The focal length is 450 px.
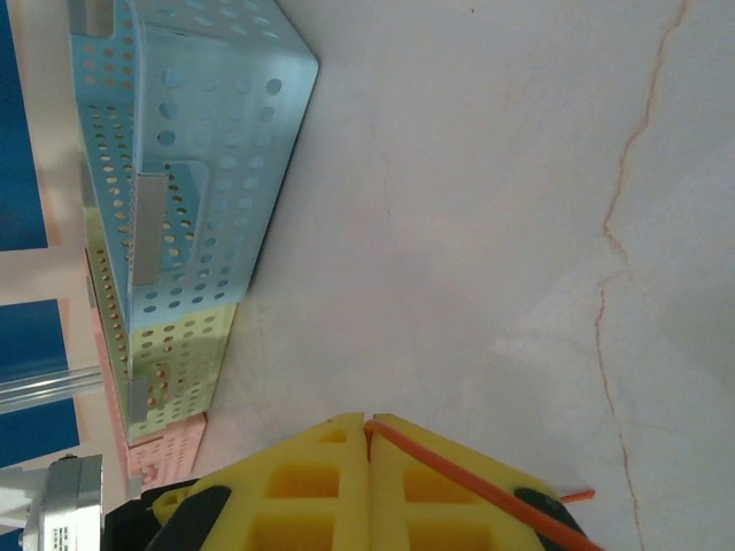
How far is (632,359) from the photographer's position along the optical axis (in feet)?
0.38

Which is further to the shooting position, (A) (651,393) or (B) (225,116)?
(B) (225,116)

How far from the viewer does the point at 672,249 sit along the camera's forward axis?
0.10 metres

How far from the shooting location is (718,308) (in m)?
0.10

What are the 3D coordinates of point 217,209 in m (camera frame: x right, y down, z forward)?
(-0.082, -0.037, 0.251)

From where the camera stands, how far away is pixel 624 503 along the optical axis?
121 mm

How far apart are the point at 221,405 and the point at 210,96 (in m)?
0.34

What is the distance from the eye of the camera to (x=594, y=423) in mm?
125

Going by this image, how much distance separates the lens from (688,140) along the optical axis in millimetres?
98

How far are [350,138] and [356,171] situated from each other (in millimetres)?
15

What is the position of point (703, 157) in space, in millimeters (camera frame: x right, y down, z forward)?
(73, -26, 97)

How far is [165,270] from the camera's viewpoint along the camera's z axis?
0.26m

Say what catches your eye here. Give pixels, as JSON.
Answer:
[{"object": "orange strand", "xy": [459, 475]}]

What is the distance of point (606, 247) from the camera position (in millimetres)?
116

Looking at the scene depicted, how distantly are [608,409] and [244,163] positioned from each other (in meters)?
0.20

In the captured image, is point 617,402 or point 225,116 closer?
point 617,402

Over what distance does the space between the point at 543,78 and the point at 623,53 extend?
21 mm

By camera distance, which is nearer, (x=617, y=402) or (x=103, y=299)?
(x=617, y=402)
